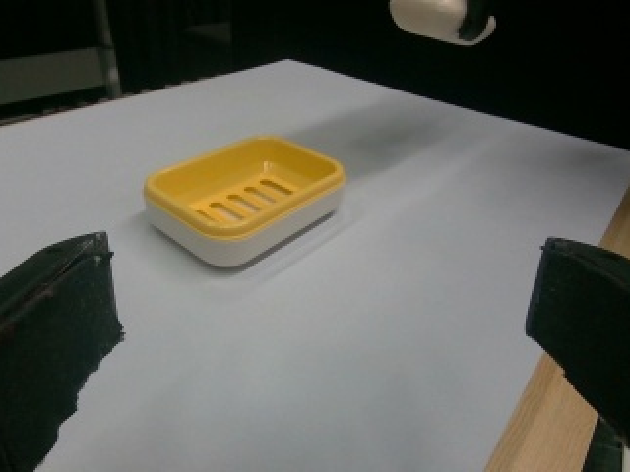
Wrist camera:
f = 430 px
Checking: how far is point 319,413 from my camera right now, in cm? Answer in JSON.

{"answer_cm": 19.5}

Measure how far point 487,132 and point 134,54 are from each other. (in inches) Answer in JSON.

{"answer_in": 78.1}

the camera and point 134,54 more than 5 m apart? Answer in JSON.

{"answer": false}

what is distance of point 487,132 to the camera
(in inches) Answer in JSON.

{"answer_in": 20.0}

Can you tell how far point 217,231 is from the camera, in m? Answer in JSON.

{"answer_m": 0.246}

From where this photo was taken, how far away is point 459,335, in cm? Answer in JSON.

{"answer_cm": 24.4}

